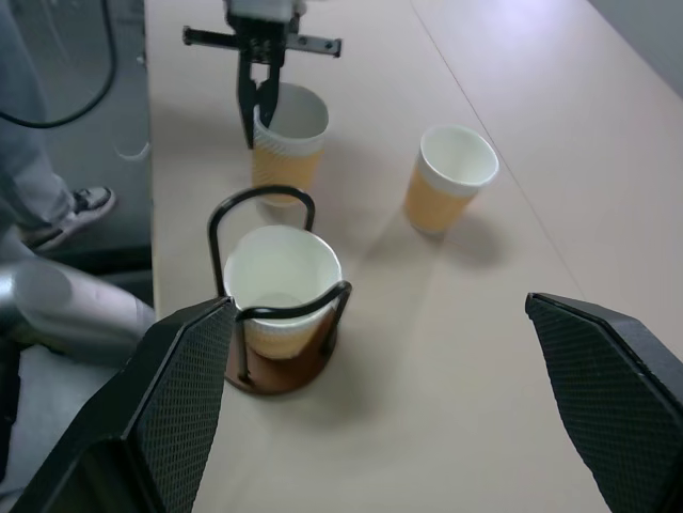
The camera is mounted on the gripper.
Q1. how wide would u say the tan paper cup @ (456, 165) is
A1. 6.3 centimeters

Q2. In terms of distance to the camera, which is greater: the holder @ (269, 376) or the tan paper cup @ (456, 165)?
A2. the tan paper cup

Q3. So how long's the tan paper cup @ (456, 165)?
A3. 9.8 centimeters

